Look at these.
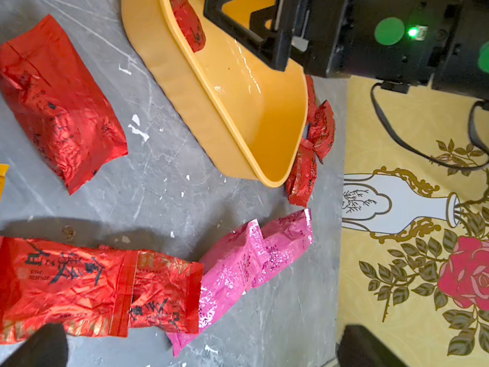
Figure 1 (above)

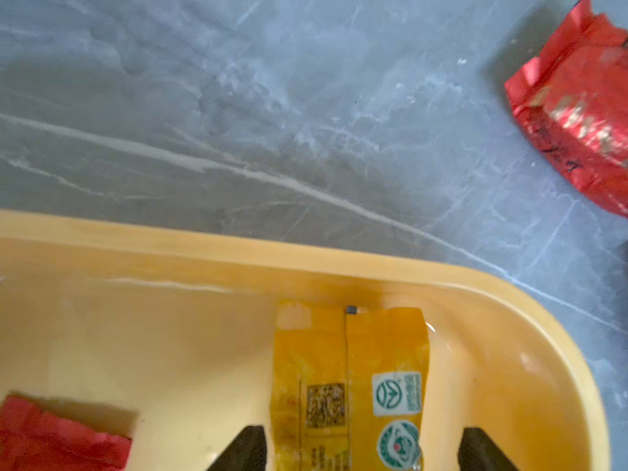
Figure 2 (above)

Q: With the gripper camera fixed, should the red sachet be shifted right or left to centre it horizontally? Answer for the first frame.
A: right
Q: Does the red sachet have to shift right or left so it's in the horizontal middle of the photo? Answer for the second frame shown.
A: left
